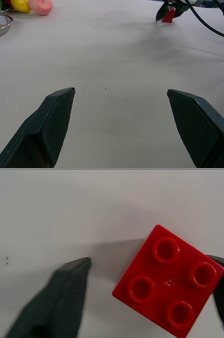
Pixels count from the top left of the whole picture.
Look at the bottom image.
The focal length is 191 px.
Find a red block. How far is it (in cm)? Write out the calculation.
Location: (169, 280)
Endpoints: (133, 258), (204, 305)
Size in the image = sqrt((204 - 133)^2 + (305 - 258)^2) = 85 px
Real size ≈ 3.8 cm
Distance from the camera = focal length * real size / size in the image = 191 * 3.8 / 85 = 8.5 cm
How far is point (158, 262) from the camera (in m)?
0.084
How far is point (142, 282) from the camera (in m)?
0.084
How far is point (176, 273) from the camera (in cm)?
8.4
